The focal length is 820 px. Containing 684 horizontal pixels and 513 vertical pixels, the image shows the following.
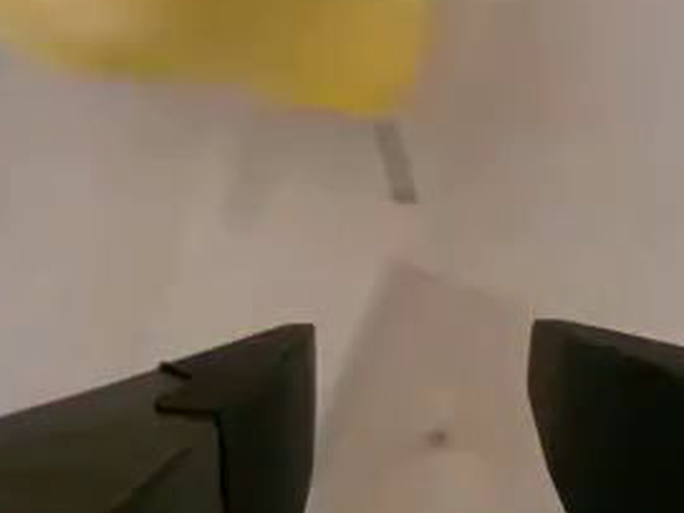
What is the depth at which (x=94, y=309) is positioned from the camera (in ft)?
0.610

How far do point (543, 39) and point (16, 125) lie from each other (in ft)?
0.372

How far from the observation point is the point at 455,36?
0.171 meters

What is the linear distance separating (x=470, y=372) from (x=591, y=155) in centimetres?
5.9

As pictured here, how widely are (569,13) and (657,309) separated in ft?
0.238

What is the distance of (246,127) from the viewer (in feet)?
0.567

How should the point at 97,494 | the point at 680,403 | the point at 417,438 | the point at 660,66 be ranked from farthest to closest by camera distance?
the point at 417,438
the point at 660,66
the point at 680,403
the point at 97,494

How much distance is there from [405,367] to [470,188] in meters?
0.046

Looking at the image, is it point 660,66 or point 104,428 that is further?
point 660,66

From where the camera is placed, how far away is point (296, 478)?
0.095 m

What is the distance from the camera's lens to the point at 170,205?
0.179 meters

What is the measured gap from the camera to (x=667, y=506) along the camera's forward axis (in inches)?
2.97

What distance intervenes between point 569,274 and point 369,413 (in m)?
0.058

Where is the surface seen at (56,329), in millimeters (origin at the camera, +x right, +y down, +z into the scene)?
(-65, 17, 188)

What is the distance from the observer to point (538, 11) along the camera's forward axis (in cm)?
17.1

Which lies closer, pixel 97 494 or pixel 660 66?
pixel 97 494

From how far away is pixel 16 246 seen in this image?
0.181 meters

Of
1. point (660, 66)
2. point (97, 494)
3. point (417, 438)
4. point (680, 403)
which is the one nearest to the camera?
point (97, 494)

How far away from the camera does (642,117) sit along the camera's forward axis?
18.0 centimetres

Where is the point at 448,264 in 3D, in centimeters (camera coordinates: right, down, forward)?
(2.4, 0.2, 19.0)

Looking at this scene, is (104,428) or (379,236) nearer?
(104,428)

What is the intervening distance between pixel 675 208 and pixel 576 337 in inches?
4.27

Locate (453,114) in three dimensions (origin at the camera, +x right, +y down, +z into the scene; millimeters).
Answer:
(24, -31, 177)
